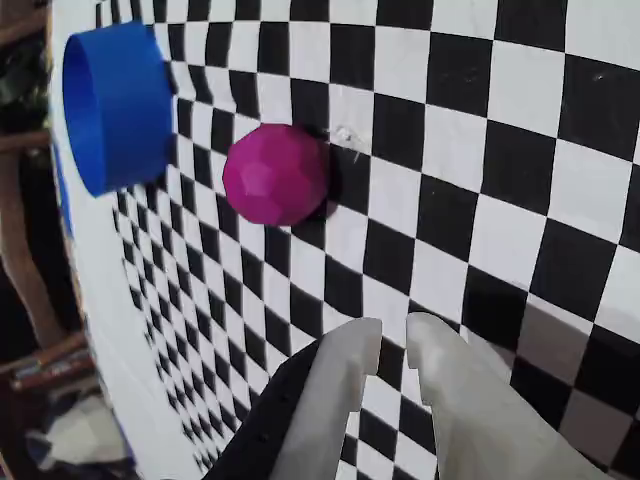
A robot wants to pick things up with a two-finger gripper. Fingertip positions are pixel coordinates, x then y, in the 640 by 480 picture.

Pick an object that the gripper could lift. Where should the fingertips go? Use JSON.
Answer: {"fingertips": [[294, 246], [309, 80]]}

